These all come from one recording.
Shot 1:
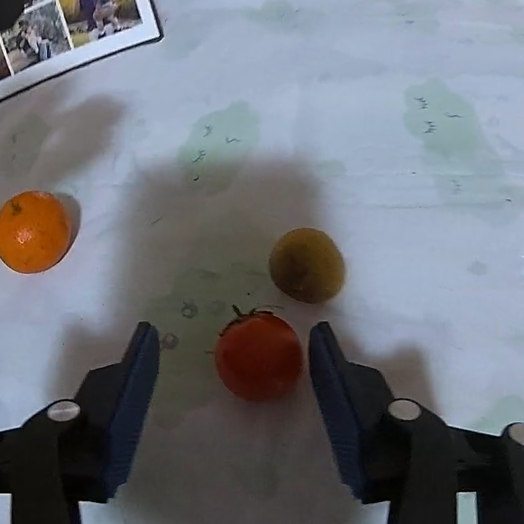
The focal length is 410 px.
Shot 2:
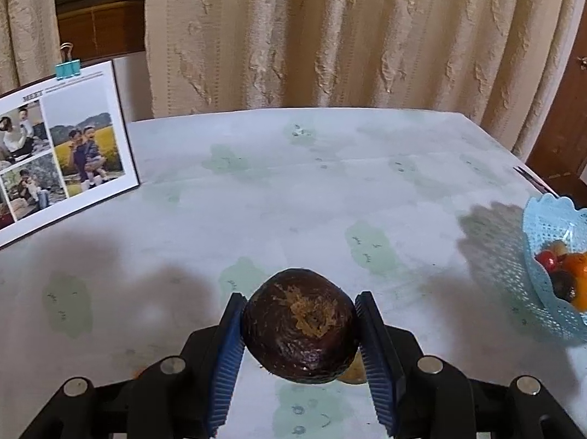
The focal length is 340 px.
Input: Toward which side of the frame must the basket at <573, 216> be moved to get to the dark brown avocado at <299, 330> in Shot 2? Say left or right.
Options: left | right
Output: left
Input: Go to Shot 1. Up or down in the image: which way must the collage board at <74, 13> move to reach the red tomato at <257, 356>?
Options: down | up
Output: down
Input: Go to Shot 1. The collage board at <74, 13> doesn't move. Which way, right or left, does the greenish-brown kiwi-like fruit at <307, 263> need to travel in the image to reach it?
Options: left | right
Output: left
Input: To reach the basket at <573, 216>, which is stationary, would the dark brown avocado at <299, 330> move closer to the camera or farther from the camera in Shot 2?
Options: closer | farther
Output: farther
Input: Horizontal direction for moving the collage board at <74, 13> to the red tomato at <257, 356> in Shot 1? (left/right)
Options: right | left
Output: right
